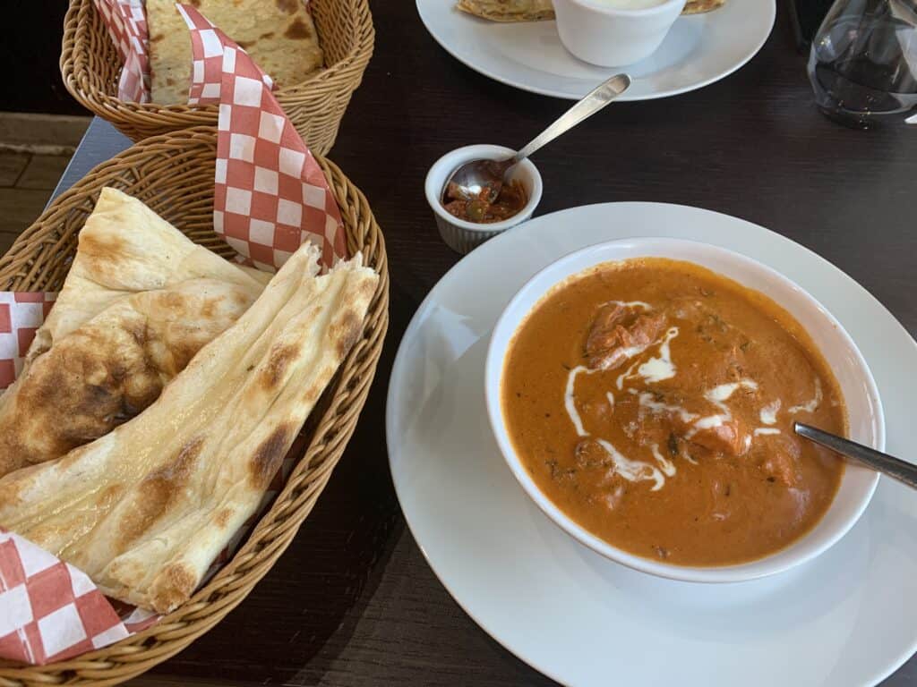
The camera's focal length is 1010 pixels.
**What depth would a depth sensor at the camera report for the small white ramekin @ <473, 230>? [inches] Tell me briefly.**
Roughly 20.2 inches from the viewpoint.

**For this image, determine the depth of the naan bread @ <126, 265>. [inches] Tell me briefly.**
Roughly 17.7 inches.

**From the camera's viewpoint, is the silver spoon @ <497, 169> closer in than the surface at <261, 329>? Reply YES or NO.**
NO

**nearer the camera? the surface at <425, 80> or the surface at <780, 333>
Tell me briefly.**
the surface at <780, 333>

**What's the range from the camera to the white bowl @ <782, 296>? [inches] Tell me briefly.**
Roughly 17.5 inches.

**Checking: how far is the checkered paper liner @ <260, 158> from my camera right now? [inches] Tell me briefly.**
Somewhere near 18.4 inches.

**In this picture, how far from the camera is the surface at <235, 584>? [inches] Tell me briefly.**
14.4 inches.

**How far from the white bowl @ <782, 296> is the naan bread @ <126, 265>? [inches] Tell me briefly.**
Looks like 11.4 inches.

